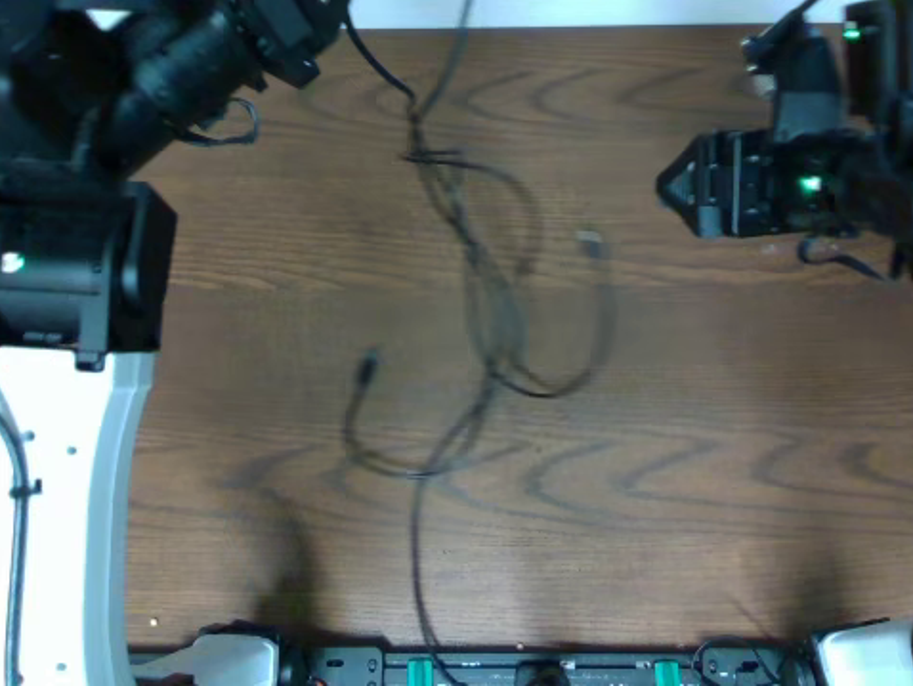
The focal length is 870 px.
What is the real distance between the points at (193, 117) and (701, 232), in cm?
32.4
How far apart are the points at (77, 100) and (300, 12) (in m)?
0.118
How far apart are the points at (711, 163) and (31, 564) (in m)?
0.441
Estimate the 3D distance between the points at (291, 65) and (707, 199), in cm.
28.6
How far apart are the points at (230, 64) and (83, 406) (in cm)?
17.1
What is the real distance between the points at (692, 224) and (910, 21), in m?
0.186
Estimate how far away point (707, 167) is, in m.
0.557
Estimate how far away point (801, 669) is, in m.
0.694
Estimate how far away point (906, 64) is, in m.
0.438
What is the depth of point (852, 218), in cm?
50.1
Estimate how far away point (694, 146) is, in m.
0.571
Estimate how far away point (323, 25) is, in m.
0.428
